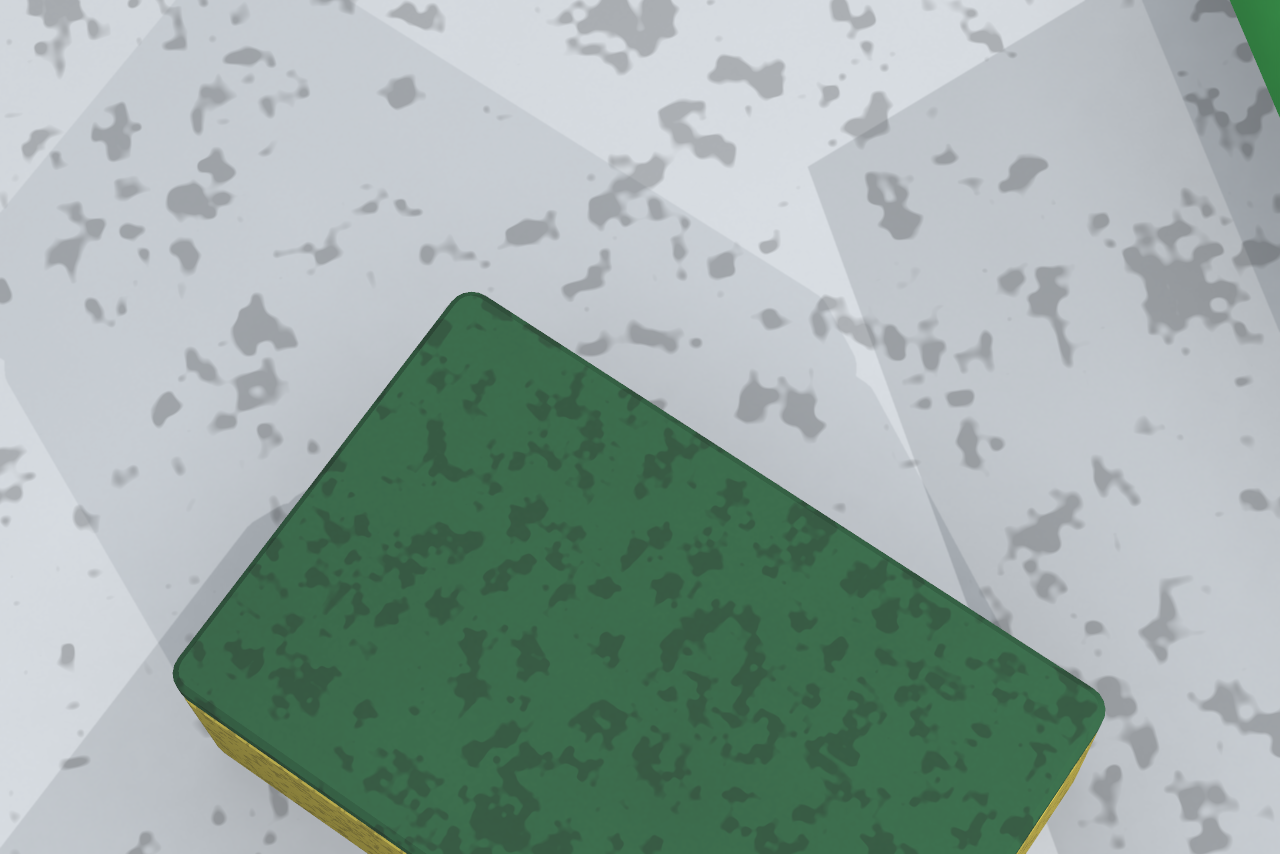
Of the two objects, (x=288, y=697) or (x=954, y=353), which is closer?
(x=288, y=697)

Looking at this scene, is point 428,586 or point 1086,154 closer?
point 428,586

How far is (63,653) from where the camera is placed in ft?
1.495

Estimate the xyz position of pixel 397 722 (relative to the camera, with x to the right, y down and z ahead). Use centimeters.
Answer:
(-3.3, 4.0, 41.1)

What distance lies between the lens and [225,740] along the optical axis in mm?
432

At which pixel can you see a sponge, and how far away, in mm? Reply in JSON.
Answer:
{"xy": [610, 641], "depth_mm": 414}

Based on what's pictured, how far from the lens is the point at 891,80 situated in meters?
0.484

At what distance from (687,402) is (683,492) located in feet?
0.155

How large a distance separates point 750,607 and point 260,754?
0.234 ft

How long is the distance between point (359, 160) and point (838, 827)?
0.143m

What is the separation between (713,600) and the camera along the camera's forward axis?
0.416 meters

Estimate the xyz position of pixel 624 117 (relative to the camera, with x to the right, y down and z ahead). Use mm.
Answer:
(-2, -50, 483)

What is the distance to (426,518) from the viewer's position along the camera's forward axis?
1.381 ft

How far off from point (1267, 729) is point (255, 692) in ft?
0.492

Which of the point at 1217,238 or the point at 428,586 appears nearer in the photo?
the point at 428,586

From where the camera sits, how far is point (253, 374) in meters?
0.470

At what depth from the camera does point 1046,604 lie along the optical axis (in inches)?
17.87

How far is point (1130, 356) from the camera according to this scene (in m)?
0.467
